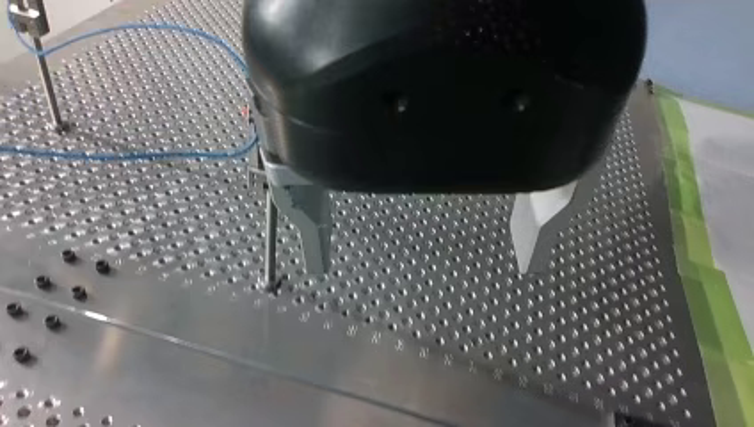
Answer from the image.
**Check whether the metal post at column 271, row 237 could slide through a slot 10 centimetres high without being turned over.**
Yes

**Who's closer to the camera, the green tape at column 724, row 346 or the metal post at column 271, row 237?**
metal post

